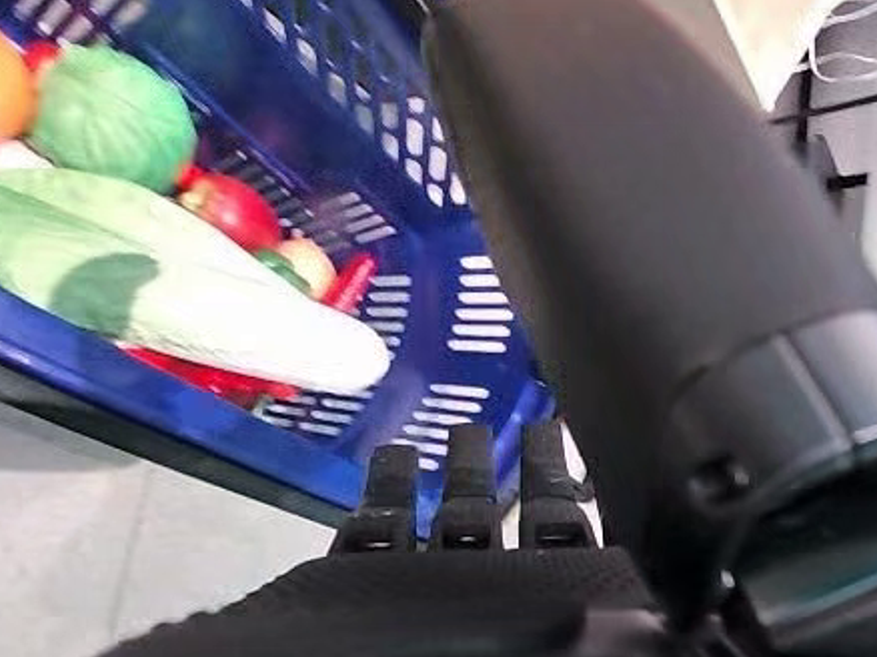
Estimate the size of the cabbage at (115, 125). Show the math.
Physical size ≈ 7.7 cm
Edge pixels: (103, 172), (132, 59)
Size in the image = √((132 - 103)² + (172 - 59)²) = 117 px
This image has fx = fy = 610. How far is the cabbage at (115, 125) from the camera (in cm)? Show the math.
Depth = focal length × physical size / size in the image = 610 × 7.7 / 117 = 40.1 cm
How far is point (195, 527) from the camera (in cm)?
59.0
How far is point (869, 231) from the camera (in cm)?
150.6
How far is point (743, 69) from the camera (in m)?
0.375
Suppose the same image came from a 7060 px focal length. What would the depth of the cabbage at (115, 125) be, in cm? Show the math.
Depth = focal length × physical size / size in the image = 7060 × 7.7 / 117 = 464.6 cm
